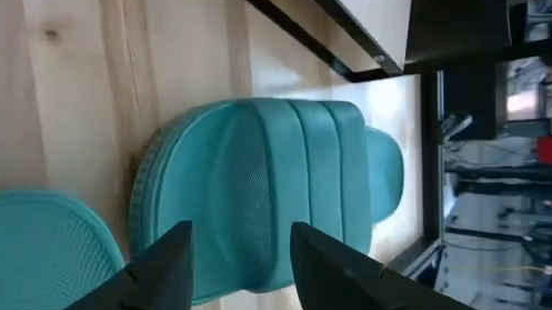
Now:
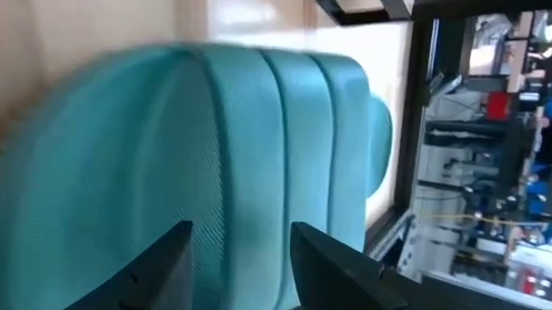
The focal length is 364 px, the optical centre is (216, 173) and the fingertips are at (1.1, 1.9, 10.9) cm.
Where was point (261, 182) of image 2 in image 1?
[293, 193]
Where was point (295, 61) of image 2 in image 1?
[311, 106]
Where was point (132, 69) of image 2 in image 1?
[209, 116]
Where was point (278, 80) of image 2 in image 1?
[300, 118]
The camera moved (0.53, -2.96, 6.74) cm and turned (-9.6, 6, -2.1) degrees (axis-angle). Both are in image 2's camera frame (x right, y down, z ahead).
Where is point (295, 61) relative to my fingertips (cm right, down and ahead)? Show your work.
Same point in image 1: (311, 106)
Lens distortion: small
Without the rotation = (311, 106) rotated by (9.6, -6, 2.1) degrees = (278, 46)
Disparity in x = 278 − 295 = -17 px
Pixels from centre = 278 − 216 = 62 px
Depth = (focal length × move right − pixels from centre × move ahead) ÷ disparity = (364 × 0.53 − 62 × 6.74) ÷ (-17) = (192.92 − 417.88) ÷ (-17) = -224.96 ÷ (-17) = 13.2 cm
Right of the camera = (x − centre x) × depth ÷ focal length = (295 − 216) × 13.2 ÷ 364 = 2.9 cm
Down from the camera = (y − centre y) × depth ÷ focal length = (61 − 173) × 13.2 ÷ 364 = -4.1 cm
From the fingertips = (right, down, depth) − fingertips = (2.9, -4.1, 13.2) − (1.1, 1.9, 10.9) = (1.8, -6.0, 2.3) cm
If I closed now, would that point be between the fingertips? no
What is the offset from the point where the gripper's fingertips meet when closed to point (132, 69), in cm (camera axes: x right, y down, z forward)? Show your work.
Same point in image 1: (209, 116)
Lens distortion: small
Without the rotation = (209, 116) rotated by (9.6, -6, 2.1) degrees = (173, 50)
Disparity in x = 173 − 132 = 41 px
Pixels from centre = 173 − 216 = -43 px
Depth = (focal length × move right − pixels from centre × move ahead) ÷ disparity = (364 × 0.53 − (-43) × 6.74) ÷ 41 = (192.92 − (-289.82)) ÷ 41 = 482.74 ÷ 41 = 11.8 cm
Right of the camera = (x − centre x) × depth ÷ focal length = (132 − 216) × 11.8 ÷ 364 = -2.7 cm
Down from the camera = (y − centre y) × depth ÷ focal length = (69 − 173) × 11.8 ÷ 364 = -3.4 cm
From the fingertips = (right, down, depth) − fingertips = (-2.7, -3.4, 11.8) − (1.1, 1.9, 10.9) = (-3.8, -5.3, 0.9) cm
If I closed now, would that point be between the fingertips? no
